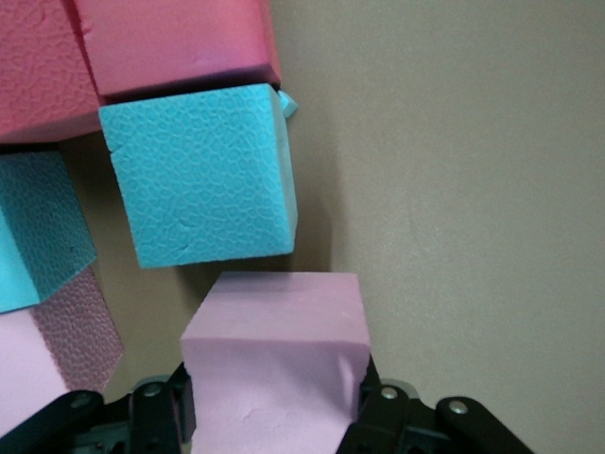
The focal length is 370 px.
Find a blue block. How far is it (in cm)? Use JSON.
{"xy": [202, 165], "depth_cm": 12.6}
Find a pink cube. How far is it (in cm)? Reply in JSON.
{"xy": [276, 342], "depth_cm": 11.8}
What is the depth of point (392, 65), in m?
0.171
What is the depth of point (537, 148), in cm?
18.0
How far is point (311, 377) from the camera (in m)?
0.121
